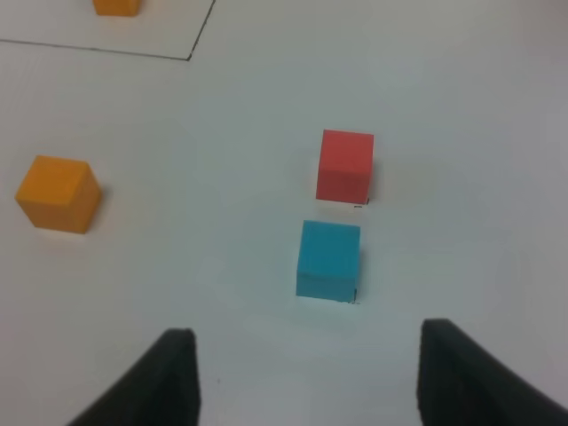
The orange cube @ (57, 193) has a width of six centimetres.
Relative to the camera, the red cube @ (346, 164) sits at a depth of forty-one centimetres.
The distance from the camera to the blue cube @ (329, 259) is thirty-seven centimetres.
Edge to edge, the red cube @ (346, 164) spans four centimetres.
